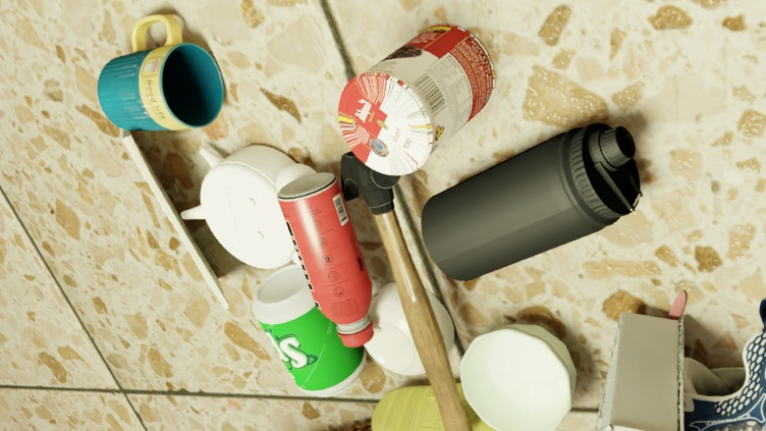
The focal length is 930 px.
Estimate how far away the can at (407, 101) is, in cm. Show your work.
Edges: (349, 148), (487, 53)
True size across the view ~ 13.9 cm
Size in pixels = sqrt((487 - 349)**2 + (148 - 53)**2) = 168 px
Depth = focal length * true size / size in pixels = 930 * 13.9 / 168 = 76.9 cm
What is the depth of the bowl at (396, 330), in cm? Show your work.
Edges: (393, 282), (393, 374)
True size across the view ~ 9.9 cm
Size in pixels = 374 - 282 = 92 px
Depth = focal length * true size / size in pixels = 930 * 9.9 / 92 = 100.1 cm
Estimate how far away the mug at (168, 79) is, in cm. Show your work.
Edges: (97, 82), (223, 82)
True size across the view ~ 13.0 cm
Size in pixels = 223 - 97 = 126 px
Depth = focal length * true size / size in pixels = 930 * 13.0 / 126 = 96.0 cm
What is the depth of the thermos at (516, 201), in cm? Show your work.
Edges: (424, 242), (635, 161)
True size across the view ~ 19.2 cm
Size in pixels = sqrt((635 - 424)**2 + (242 - 161)**2) = 226 px
Depth = focal length * true size / size in pixels = 930 * 19.2 / 226 = 79.0 cm
